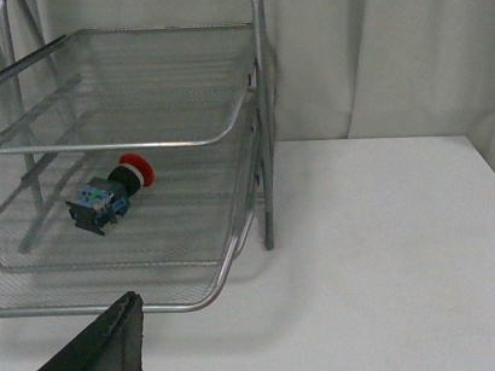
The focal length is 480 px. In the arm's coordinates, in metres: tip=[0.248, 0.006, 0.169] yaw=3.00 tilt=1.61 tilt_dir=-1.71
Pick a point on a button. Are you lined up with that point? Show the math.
Button: pixel (111, 192)
Going straight down, the gripper lands: below the picture
Error right in the picture ~ -0.162 m
Error up in the picture ~ 0.291 m
Picture right, in the arm's axes = (cos(yaw), sin(yaw)) = (cos(3.00), sin(3.00)) = (-0.990, 0.141)
Picture up, in the arm's axes = (-sin(yaw), cos(yaw)) = (-0.141, -0.990)
Move = error right * picture right + error up * picture up = -0.162 * (-0.990, 0.141) + 0.291 * (-0.141, -0.990) = (0.119, -0.311) m
New position = tip + move = (0.248, 0.006) + (0.119, -0.311) = (0.367, -0.305) m
Length of the move = sqrt(0.119**2 + (-0.311)**2) = 0.333 m
Lined up (within 0.02 m)? 0.333 >= 0.02, so no
